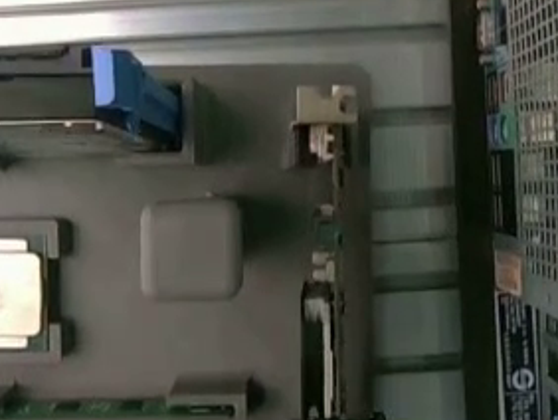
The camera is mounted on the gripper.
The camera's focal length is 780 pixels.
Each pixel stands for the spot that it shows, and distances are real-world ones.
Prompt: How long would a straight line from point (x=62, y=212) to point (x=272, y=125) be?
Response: 10.6 centimeters

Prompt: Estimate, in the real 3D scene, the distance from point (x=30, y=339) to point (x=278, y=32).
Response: 18.3 centimeters

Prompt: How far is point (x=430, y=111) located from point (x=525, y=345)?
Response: 11.9 centimeters

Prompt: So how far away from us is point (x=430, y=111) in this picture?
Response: 37.3 centimeters

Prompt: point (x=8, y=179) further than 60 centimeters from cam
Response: No

